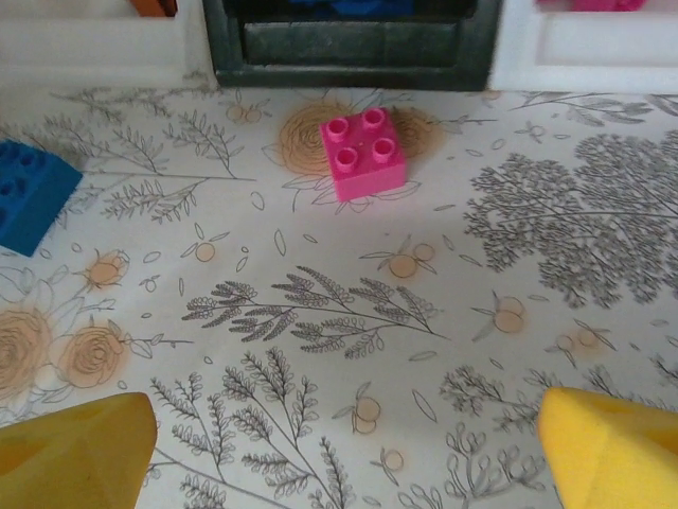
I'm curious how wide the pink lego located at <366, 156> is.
The pink lego located at <366, 156>: about 30 mm.

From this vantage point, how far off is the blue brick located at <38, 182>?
The blue brick located at <38, 182> sits about 189 mm away.

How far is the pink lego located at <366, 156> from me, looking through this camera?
176 mm or so.

